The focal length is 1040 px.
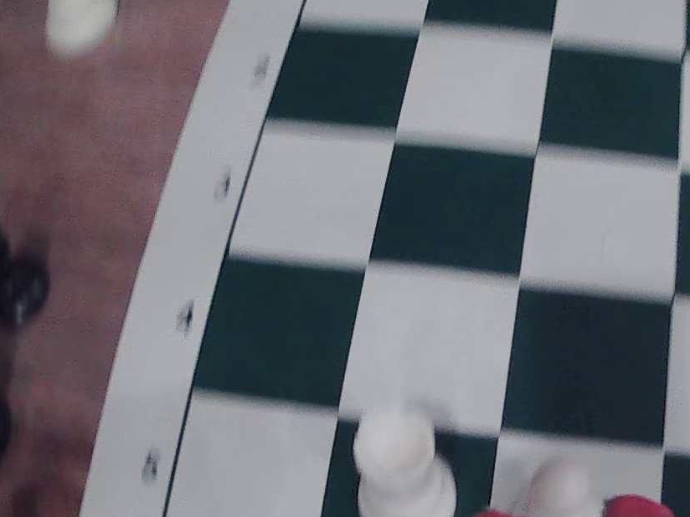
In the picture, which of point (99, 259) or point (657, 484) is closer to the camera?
point (657, 484)

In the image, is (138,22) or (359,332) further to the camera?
(138,22)

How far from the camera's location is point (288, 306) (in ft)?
0.82

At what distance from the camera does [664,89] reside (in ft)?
0.87

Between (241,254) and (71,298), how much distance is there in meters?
0.05

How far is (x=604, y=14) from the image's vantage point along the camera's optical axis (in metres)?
0.28

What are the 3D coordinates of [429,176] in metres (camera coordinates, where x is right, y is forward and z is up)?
(0.021, 0.261, 0.021)

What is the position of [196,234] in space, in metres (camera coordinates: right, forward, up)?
(-0.039, 0.263, 0.006)

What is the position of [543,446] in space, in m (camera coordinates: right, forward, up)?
(0.043, 0.223, -0.042)

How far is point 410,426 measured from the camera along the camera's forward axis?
0.20 meters

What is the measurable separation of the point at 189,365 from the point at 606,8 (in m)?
0.15

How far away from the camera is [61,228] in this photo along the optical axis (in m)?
0.27

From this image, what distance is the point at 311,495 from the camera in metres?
0.23

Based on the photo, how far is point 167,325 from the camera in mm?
251

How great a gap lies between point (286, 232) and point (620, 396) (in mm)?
92

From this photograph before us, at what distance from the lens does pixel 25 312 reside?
25.5 centimetres

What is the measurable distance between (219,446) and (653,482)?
98mm

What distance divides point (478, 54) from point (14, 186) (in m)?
0.14

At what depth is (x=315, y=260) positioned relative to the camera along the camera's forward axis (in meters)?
0.25

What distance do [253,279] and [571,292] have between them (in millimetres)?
77
